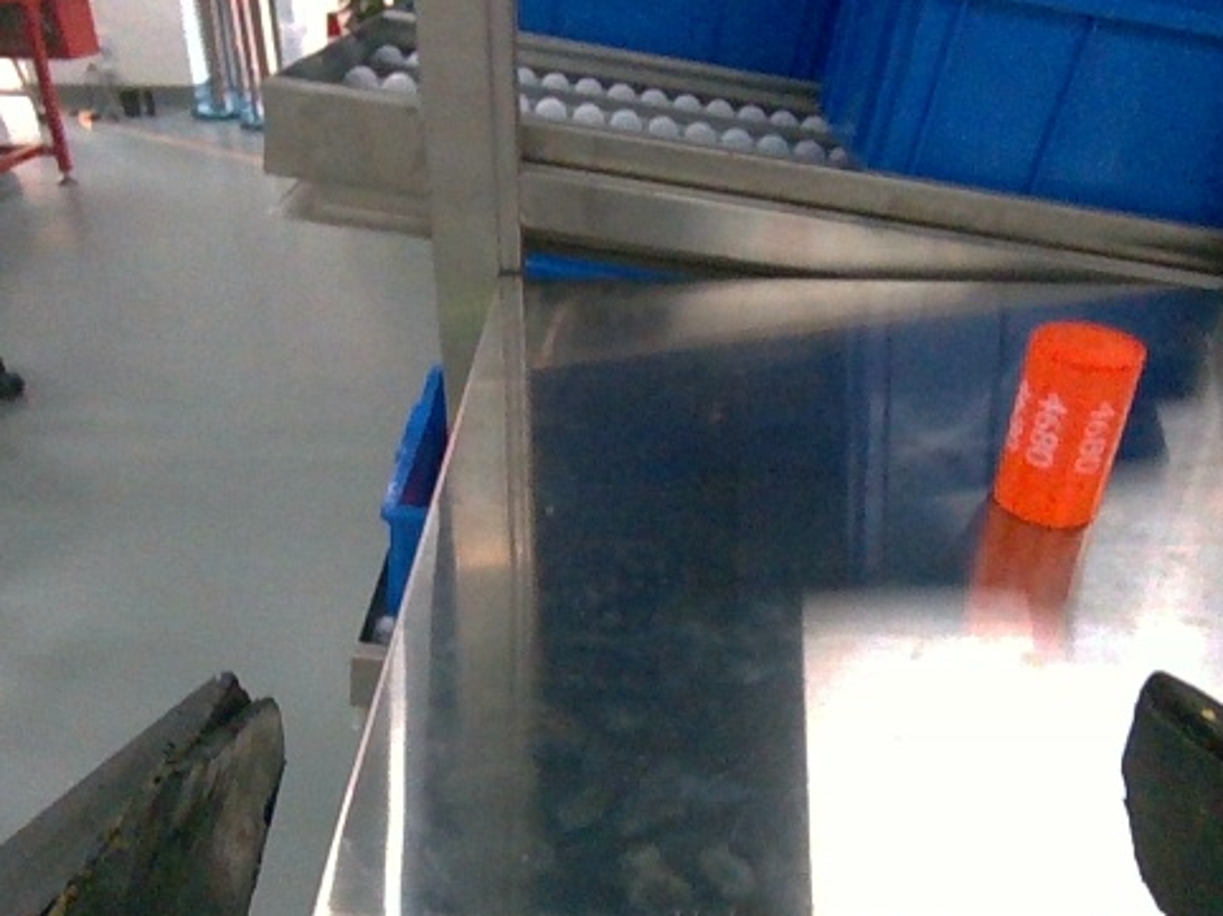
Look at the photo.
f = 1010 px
Question: I'm wondering whether the capacitor at (1066, 422) is less wide than 7 centimetres.
Answer: Yes.

Question: I'd like the real length of the capacitor at (1066, 422), please. [centimeters] Round it. Say it as you would aloud.
Answer: Ten centimetres.

